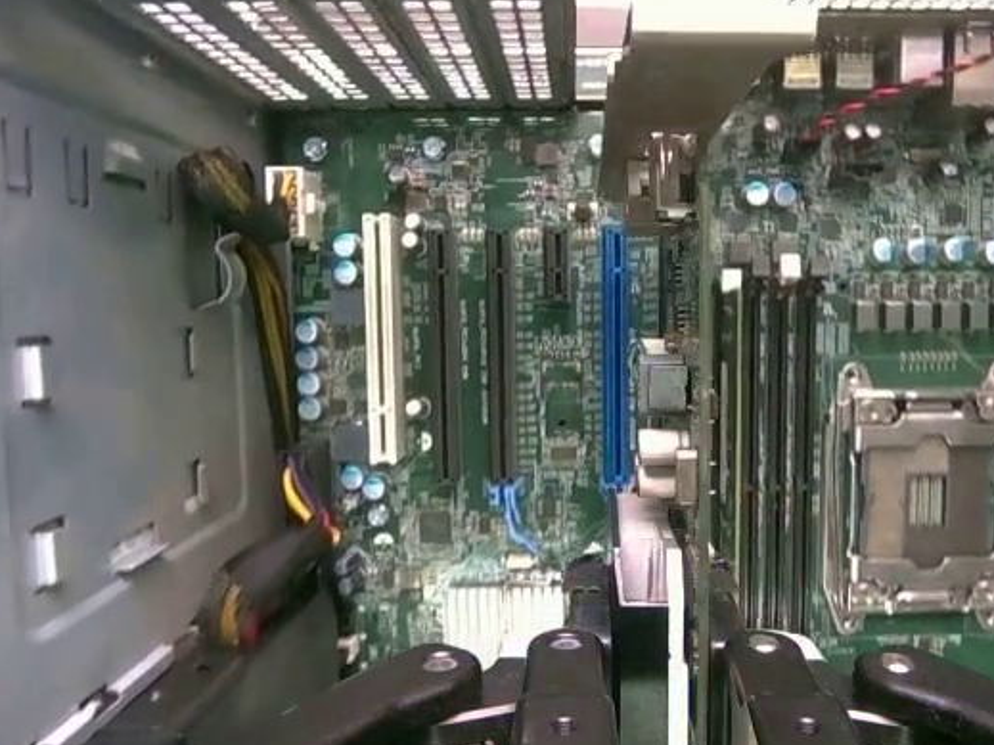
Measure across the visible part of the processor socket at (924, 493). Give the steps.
Real size ~ 8.3 cm
Opposite edges: (924, 391), (924, 611)
Size in pixels = 611 - 391 = 220 px
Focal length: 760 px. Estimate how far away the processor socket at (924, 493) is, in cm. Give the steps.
Depth = focal length * real size / size in pixels = 760 * 8.3 / 220 = 28.7 cm
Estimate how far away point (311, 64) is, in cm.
21.5
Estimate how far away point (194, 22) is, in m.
0.181
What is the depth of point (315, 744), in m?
0.083
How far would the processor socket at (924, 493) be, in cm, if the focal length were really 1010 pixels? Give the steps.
Depth = focal length * real size / size in pixels = 1010 * 8.3 / 220 = 38.1 cm
